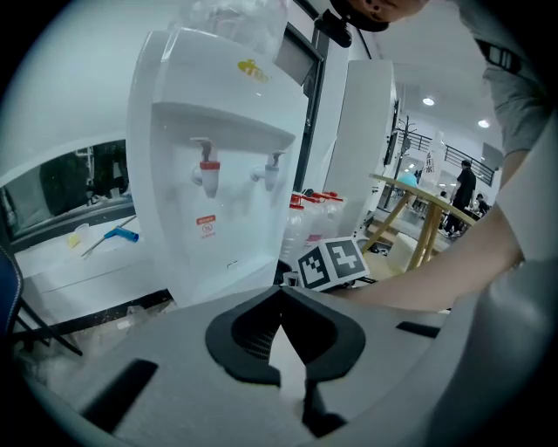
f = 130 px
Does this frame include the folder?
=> no
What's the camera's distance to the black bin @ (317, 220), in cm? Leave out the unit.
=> not in the image
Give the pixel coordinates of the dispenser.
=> (219, 132)
